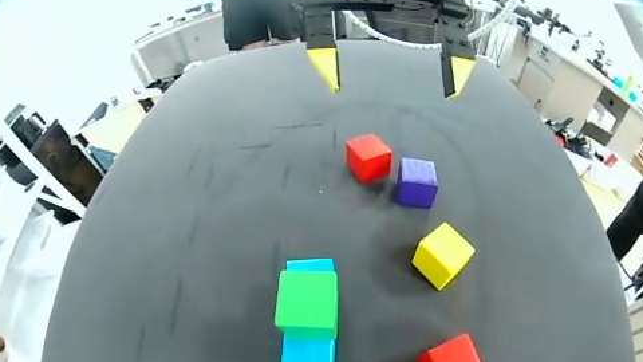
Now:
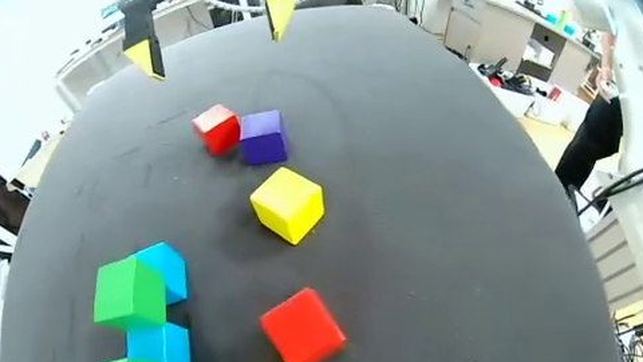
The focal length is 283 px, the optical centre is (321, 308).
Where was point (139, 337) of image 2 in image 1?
[302, 344]
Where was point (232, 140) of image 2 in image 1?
[382, 173]
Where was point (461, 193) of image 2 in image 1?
[555, 272]
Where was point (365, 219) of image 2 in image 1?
[491, 280]
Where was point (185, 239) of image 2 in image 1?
[335, 257]
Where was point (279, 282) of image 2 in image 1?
[424, 319]
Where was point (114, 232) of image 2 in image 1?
[245, 226]
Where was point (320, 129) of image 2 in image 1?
[456, 186]
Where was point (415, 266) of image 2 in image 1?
[521, 327]
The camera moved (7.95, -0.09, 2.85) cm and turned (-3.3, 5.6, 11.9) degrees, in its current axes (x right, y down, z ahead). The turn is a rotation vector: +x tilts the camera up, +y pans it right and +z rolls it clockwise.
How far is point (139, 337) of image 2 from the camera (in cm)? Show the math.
Same point in image 1: (302, 344)
Lens distortion: too large to triangulate
Depth by eye ≈ 13.7 cm
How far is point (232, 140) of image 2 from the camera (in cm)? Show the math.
Same point in image 1: (382, 173)
Lens distortion: too large to triangulate
Depth by eye ≈ 19.9 cm
